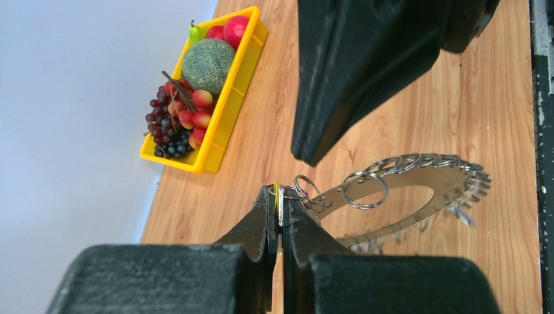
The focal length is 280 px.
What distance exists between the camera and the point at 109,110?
0.64m

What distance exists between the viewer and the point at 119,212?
656 millimetres

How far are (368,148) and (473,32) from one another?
0.29 m

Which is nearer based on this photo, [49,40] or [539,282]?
[539,282]

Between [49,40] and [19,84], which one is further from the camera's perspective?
[49,40]

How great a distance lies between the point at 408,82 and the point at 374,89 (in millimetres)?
18

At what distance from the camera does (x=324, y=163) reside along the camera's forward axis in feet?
1.43

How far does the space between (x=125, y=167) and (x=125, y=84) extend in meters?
0.20

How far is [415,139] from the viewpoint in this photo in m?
0.37

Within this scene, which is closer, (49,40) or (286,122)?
(286,122)

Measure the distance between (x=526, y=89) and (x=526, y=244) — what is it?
6.68 inches

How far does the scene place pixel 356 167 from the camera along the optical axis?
0.40 m

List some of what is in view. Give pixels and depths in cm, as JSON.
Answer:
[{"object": "yellow-headed key", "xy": [277, 196], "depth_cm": 12.5}]

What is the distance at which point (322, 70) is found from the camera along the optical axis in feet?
0.36

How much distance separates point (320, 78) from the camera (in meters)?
0.11

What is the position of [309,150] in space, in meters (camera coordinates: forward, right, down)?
(0.131, 0.013, -0.004)

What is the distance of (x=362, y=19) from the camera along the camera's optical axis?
0.09 metres

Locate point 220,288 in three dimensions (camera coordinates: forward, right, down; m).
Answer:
(0.031, -0.007, 0.014)
